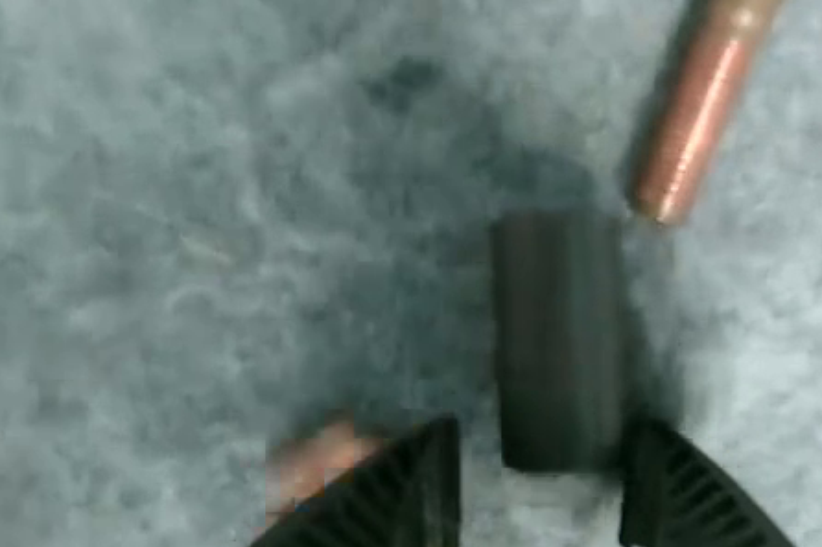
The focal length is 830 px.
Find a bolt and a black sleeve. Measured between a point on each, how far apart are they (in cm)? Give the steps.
Bolt: pixel (721, 52), depth ~ 11.7 cm
Black sleeve: pixel (555, 336), depth ~ 11.4 cm
Offset across the image ~ 4.6 cm
Depth offset = 11.7 - 11.4 = 0.3 cm
Distance = sqrt(offset across the image**2 + depth offset**2) = sqrt(4.6**2 + 0.3**2) = 4.6 cm
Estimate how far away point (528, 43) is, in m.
0.123
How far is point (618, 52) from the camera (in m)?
0.123
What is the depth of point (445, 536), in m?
0.112
